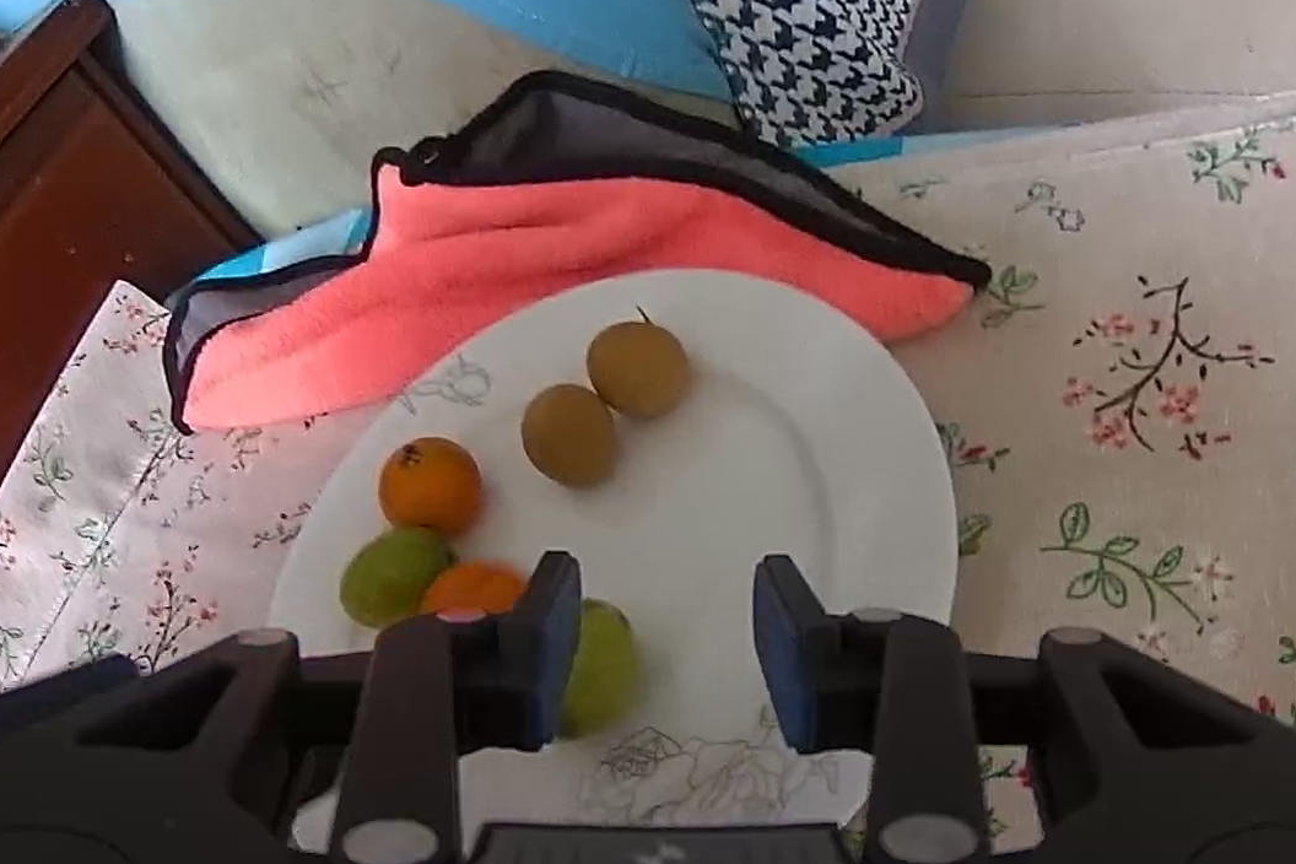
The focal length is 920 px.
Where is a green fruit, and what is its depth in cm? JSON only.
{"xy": [394, 567], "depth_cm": 23.8}
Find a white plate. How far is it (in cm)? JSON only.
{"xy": [803, 446], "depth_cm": 23.1}
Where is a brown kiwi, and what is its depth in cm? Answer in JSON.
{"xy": [563, 428], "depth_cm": 24.9}
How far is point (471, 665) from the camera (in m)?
0.09
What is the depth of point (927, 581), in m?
0.19
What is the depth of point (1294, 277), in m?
0.20
